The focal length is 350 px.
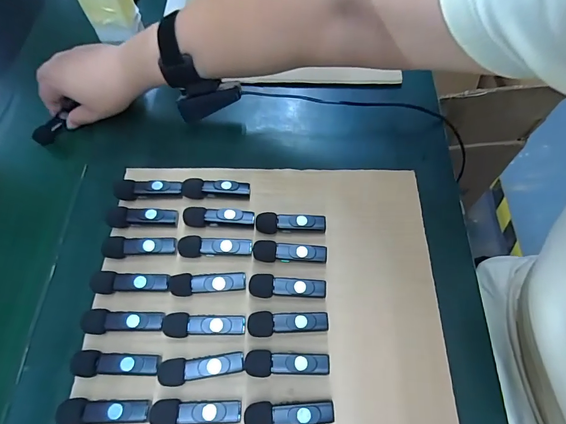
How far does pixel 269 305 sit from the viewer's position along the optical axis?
0.30 meters

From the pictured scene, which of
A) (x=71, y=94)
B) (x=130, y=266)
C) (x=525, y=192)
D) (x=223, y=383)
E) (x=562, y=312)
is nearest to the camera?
(x=562, y=312)

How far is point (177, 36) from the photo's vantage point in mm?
335

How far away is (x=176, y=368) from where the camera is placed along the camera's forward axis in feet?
0.89

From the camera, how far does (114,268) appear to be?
0.32m

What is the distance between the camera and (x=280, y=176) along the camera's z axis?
36.3 cm

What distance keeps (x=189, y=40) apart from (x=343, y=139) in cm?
20.3

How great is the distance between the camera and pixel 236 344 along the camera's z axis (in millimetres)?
289

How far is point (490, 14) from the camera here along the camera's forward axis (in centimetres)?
20.7

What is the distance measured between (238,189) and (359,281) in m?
0.14

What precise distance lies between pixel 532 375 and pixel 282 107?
0.38 metres

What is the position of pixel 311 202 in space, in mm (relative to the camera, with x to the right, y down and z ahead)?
(29, -10, 352)

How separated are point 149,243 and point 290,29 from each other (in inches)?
8.68

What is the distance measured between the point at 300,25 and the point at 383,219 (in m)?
0.19

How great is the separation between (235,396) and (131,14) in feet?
1.37

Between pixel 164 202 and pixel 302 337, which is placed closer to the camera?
pixel 302 337

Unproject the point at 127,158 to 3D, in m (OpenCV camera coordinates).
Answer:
(-0.186, -0.063, 0.428)

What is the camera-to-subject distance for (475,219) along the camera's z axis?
44.43 inches

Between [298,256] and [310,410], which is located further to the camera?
[298,256]

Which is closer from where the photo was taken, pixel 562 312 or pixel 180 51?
pixel 562 312

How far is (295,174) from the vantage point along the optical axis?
36.4cm

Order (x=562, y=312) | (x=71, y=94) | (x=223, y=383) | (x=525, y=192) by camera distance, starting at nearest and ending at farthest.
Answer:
1. (x=562, y=312)
2. (x=223, y=383)
3. (x=71, y=94)
4. (x=525, y=192)

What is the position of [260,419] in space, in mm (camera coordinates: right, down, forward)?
(-16, 151, 253)
